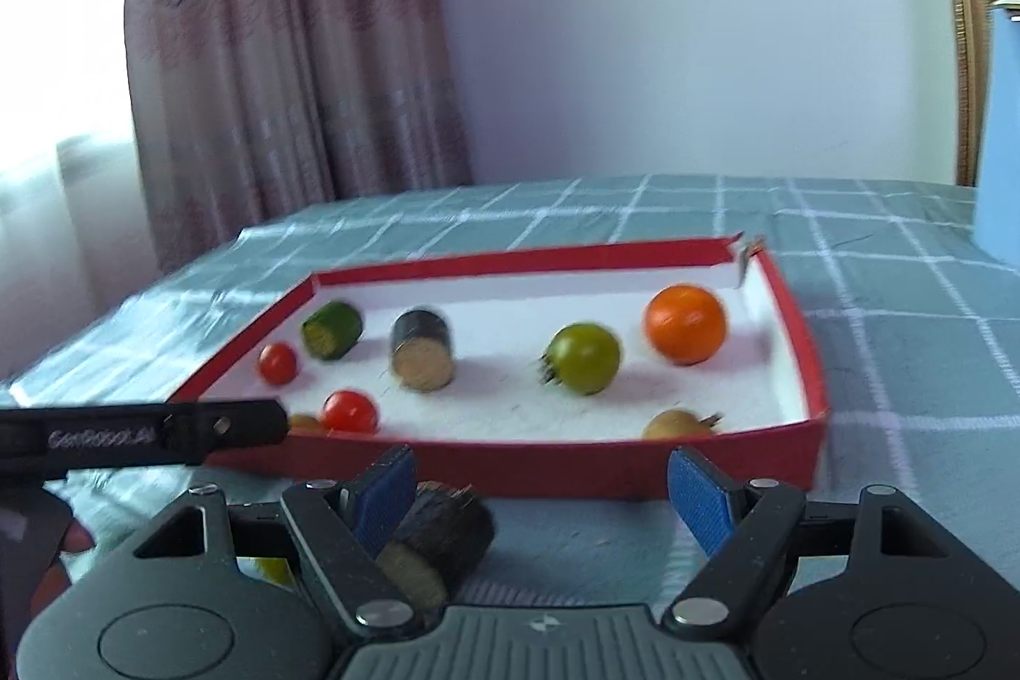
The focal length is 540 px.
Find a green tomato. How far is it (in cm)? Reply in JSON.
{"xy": [584, 356], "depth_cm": 24.7}
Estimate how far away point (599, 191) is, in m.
0.615
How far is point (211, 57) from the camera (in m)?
0.816
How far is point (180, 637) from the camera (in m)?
0.044
